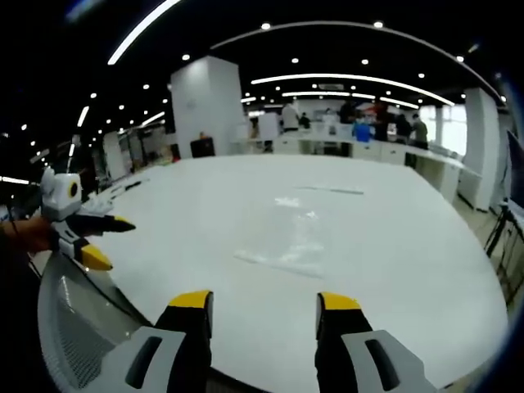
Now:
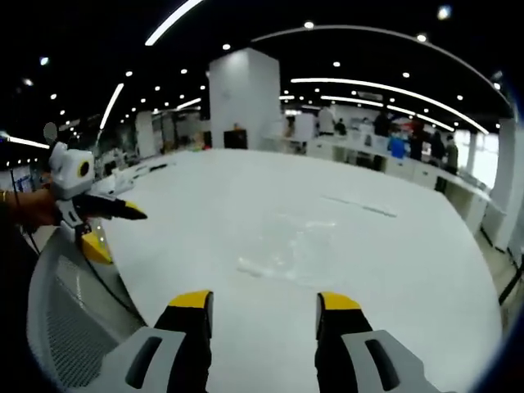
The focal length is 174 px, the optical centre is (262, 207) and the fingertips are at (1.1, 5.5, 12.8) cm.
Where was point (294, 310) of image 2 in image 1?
[290, 298]
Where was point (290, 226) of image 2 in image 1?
[273, 218]
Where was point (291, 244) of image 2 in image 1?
[276, 234]
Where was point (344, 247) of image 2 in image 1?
[326, 232]
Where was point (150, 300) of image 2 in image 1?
[150, 302]
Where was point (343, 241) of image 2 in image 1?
[325, 226]
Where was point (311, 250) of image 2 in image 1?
[297, 238]
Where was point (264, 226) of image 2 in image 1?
[246, 223]
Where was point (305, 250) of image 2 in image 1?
[291, 239]
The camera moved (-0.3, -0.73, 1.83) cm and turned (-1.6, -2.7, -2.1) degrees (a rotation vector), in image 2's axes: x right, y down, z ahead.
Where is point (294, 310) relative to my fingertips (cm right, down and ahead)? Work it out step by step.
In image 1: (290, 298)
Lens distortion: too large to triangulate
Depth ≈ 20.2 cm
Right of the camera ≈ 4.3 cm
Down from the camera ≈ 13.9 cm
Offset = (right, down, depth) - fingertips = (4.3, 13.9, 20.2) - (1.1, 5.5, 12.8) = (3.2, 8.4, 7.4) cm
If I closed now, would that point be between the fingertips? no
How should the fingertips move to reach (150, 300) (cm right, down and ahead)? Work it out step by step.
In image 1: (150, 302)
Lens distortion: too large to triangulate
Depth ≈ 21.0 cm
Right of the camera ≈ -18.5 cm
Down from the camera ≈ 15.3 cm
Offset = (right, down, depth) - fingertips = (-18.5, 15.3, 21.0) - (1.1, 5.5, 12.8) = (-19.6, 9.8, 8.2) cm
If I closed now, would that point be between the fingertips? no
